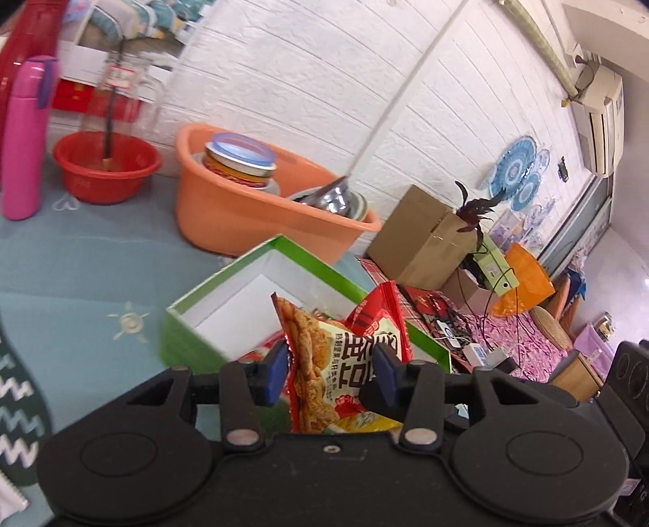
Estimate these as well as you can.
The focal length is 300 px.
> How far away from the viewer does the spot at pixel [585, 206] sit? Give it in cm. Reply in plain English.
The z-distance from the camera to the spot at pixel [585, 206] is 159.7 centimetres.
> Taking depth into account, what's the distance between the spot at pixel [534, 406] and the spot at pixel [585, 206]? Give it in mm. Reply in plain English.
The estimated distance from the spot at pixel [585, 206] to the spot at pixel [534, 406] is 2438 millimetres.
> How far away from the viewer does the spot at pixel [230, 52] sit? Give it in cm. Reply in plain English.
The spot at pixel [230, 52] sits 37.7 centimetres from the camera.
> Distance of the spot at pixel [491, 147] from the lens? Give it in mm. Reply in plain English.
The range from the camera to the spot at pixel [491, 147] is 816 millimetres.
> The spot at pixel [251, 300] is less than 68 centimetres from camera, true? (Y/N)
Y
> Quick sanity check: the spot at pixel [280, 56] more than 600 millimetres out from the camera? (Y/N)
N
